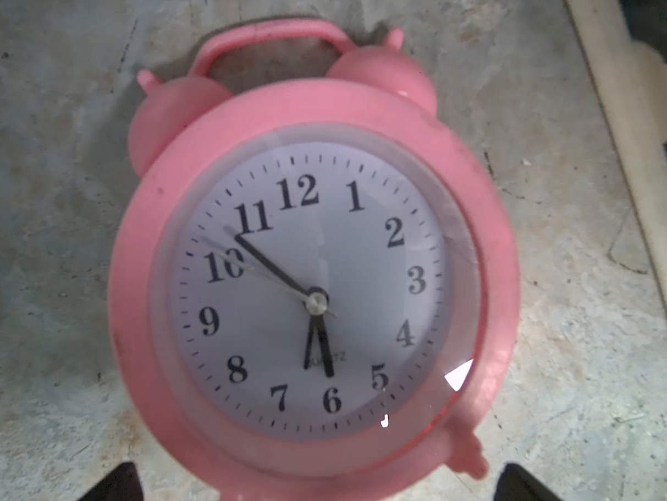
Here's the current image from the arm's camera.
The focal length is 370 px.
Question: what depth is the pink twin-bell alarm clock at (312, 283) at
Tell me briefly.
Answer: Somewhere near 4 in.

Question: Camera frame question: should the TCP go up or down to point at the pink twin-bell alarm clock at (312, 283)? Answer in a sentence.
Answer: Head up to aim at the pink twin-bell alarm clock at (312, 283).

